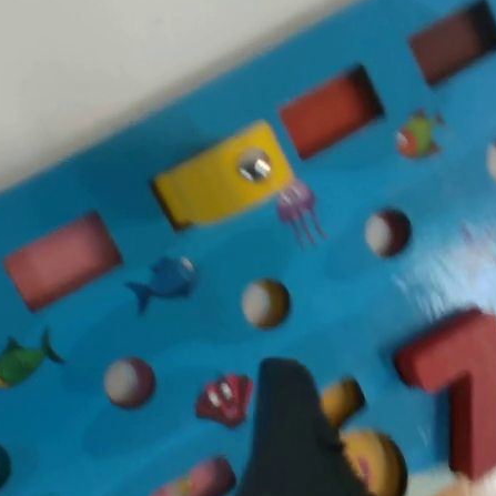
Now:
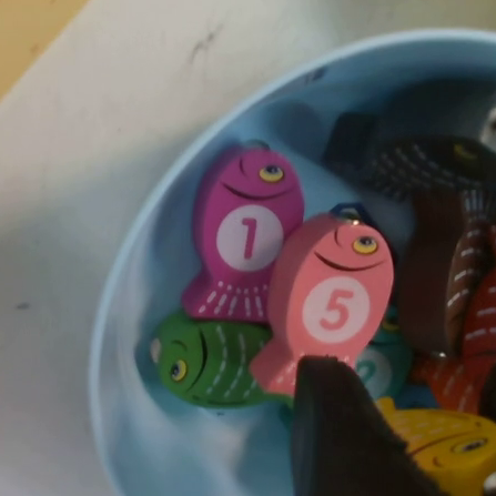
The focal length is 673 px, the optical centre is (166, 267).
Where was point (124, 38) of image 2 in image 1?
out of view
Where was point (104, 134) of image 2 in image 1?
out of view
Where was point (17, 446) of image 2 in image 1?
out of view
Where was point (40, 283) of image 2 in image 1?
out of view
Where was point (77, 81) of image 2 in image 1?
out of view
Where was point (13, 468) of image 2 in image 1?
out of view
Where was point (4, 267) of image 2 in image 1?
out of view
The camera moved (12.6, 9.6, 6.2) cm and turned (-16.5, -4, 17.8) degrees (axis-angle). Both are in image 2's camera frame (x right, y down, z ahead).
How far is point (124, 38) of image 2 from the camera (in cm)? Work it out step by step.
Same point in image 1: out of view, so can't triangulate
Estimated depth: about 15.8 cm
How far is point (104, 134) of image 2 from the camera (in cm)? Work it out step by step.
Same point in image 1: out of view, so can't triangulate
Estimated depth: about 16.3 cm
